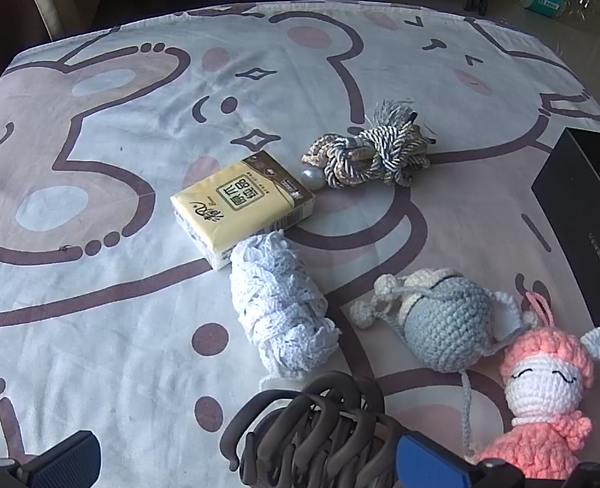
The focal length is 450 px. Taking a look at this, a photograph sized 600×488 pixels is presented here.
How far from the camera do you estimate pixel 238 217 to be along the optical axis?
0.269m

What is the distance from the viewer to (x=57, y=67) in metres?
0.426

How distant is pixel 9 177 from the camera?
331 millimetres

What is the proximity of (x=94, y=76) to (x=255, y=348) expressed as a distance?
0.346 meters

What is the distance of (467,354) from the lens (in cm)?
21.7

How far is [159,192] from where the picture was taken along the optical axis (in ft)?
1.028

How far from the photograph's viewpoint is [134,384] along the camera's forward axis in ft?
0.762

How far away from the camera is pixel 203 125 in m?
0.360

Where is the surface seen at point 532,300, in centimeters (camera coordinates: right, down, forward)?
(15.8, 3.1, 27.4)

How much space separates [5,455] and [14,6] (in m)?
0.503

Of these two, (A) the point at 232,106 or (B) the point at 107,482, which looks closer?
(B) the point at 107,482

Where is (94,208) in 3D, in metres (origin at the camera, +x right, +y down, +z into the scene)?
(-0.148, -0.031, 0.303)

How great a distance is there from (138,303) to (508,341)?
0.222m

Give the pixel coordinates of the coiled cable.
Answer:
[309, 451]

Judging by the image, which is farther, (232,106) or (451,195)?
(232,106)

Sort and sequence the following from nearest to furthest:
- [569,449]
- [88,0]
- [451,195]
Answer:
[569,449] → [451,195] → [88,0]

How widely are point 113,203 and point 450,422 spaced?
26.6 cm

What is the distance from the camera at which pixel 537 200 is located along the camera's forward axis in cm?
33.6
